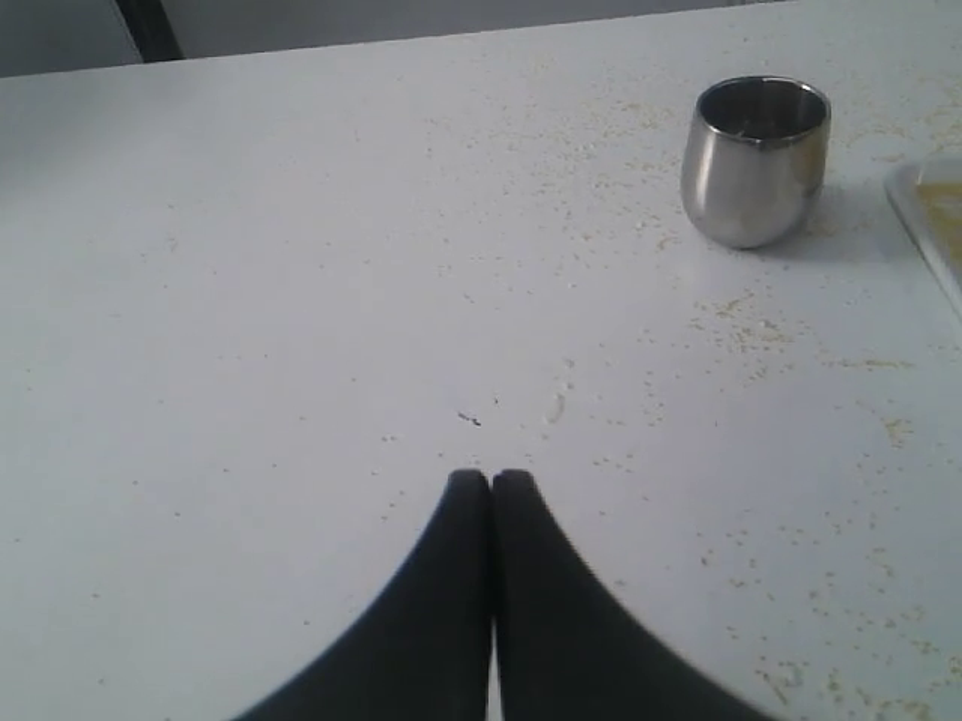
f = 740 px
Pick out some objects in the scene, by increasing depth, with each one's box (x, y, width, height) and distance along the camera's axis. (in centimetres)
- stainless steel cup: [681, 77, 150, 172]; 38.3 cm
- white tray: [885, 156, 77, 162]; 43.7 cm

